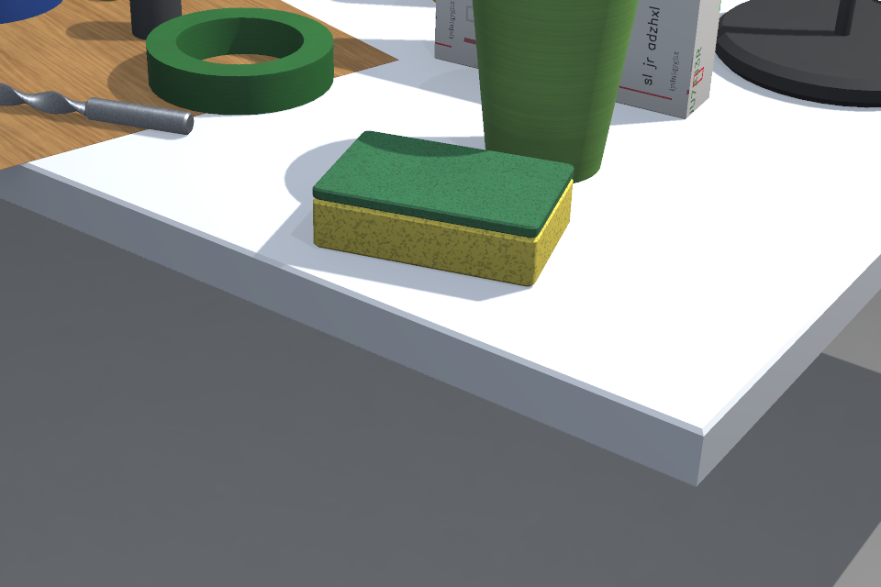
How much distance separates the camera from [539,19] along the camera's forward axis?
761 millimetres

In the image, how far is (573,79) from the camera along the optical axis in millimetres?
781

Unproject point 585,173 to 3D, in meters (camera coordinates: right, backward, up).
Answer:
(0.077, -0.824, 0.064)

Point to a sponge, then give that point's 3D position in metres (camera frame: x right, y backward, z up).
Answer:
(443, 207), at (0.002, -0.723, 0.040)

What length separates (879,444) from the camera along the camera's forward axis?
1.928m

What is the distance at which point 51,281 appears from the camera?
2214 mm

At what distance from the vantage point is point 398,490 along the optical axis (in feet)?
5.971

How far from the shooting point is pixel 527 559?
5.639 ft

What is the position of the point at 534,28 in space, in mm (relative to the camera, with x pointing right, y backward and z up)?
(47, -765, 131)

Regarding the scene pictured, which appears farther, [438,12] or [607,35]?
[438,12]

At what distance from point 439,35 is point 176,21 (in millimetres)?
161

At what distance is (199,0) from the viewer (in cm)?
104.6

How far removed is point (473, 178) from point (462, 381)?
0.358 feet

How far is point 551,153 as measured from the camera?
2.648 ft

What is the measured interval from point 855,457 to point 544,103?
124.1 cm

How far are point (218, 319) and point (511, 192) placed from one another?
1441mm

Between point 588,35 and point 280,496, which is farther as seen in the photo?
point 280,496

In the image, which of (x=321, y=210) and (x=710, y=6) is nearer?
(x=321, y=210)
